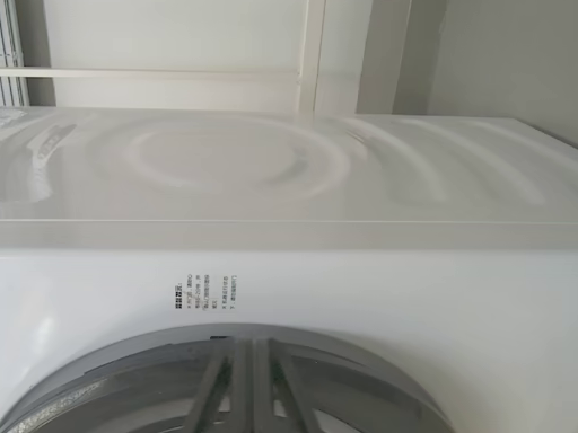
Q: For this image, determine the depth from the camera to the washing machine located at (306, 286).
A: 16.5 in.
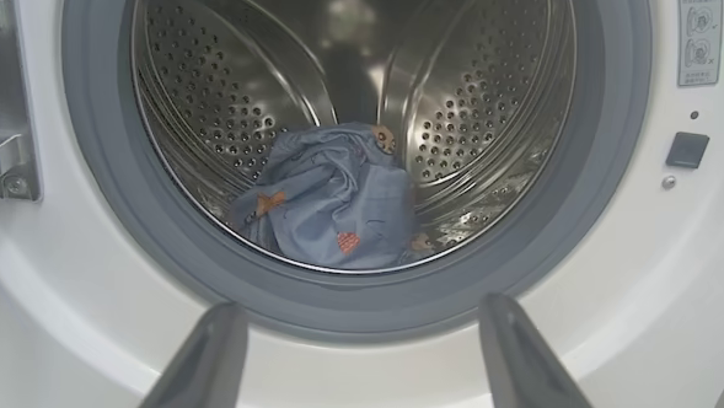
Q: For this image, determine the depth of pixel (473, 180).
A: 29.6 in.
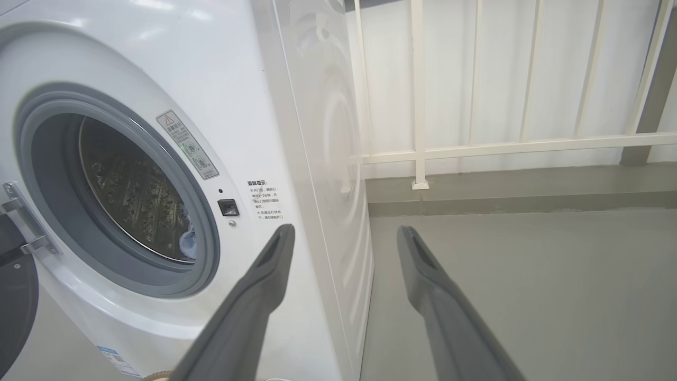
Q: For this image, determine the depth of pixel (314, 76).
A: 13.1 in.
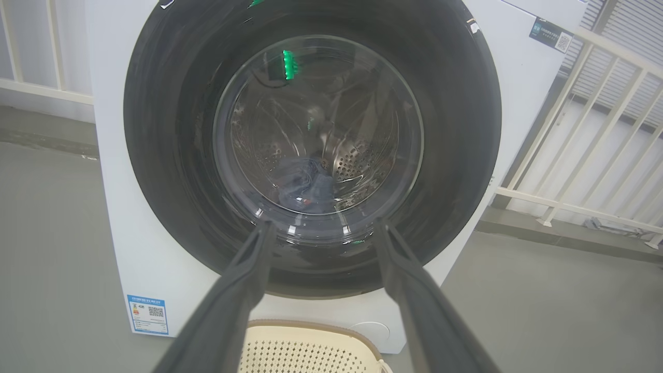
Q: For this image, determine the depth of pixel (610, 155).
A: 53.6 in.
